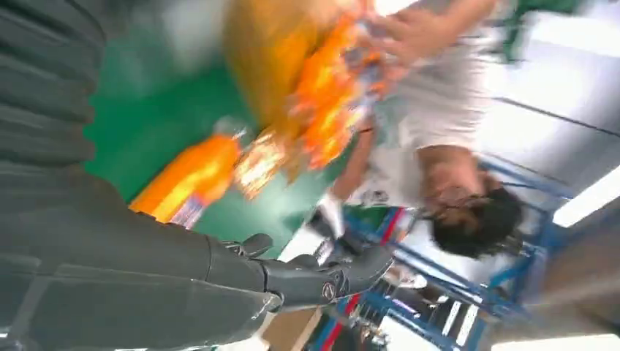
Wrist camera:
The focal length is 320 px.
The real-world distance between the spot at pixel (286, 324) and the spot at pixel (289, 107) is approximately 868mm.
Measured from the camera, the spot at pixel (161, 186) is 387mm away.
Looking through the camera, the spot at pixel (230, 183) is about 536mm away.
Of the pair the spot at pixel (180, 200) and the spot at pixel (286, 324), the one farther out is the spot at pixel (286, 324).
Checking the spot at pixel (289, 107) against the spot at pixel (180, 164), the farther from the camera turns out to be the spot at pixel (289, 107).
The spot at pixel (229, 163) lies at roughly 435mm from the camera.
